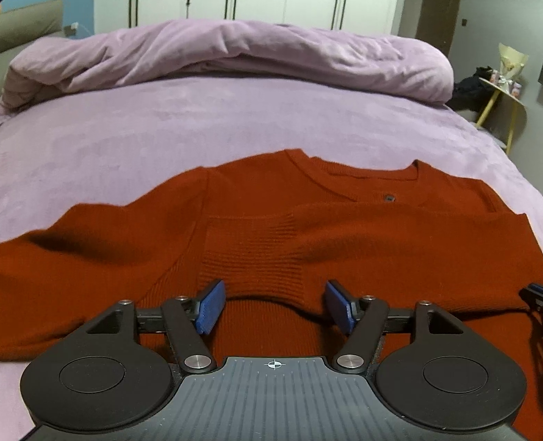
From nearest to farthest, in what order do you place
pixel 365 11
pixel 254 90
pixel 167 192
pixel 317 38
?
pixel 167 192 < pixel 254 90 < pixel 317 38 < pixel 365 11

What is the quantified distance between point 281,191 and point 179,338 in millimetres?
180

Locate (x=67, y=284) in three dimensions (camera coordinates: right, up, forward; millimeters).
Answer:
(-153, -47, 143)

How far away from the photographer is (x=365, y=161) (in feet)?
1.021

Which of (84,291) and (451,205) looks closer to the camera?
(84,291)

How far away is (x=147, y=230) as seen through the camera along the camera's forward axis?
0.642 feet

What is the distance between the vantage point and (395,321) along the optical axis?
0.090 m

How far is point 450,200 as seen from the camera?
0.838ft

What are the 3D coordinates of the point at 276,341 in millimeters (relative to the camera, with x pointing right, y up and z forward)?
(3, -67, 133)

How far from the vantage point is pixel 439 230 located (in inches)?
7.93

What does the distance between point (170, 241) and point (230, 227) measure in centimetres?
4.8

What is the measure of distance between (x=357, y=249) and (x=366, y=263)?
0.013 metres

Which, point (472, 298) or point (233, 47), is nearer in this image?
point (472, 298)

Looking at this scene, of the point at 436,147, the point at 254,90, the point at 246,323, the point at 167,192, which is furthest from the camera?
the point at 254,90

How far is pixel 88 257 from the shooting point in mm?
163

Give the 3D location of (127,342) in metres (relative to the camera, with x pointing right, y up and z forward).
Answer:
(-0.043, -0.037, 0.062)

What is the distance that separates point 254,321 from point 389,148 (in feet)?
1.076

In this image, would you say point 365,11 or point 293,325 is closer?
point 293,325

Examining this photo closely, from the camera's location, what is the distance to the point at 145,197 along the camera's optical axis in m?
0.228

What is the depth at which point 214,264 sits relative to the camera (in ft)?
0.559

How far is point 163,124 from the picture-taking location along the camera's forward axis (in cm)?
35.6

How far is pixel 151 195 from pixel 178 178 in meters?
0.032
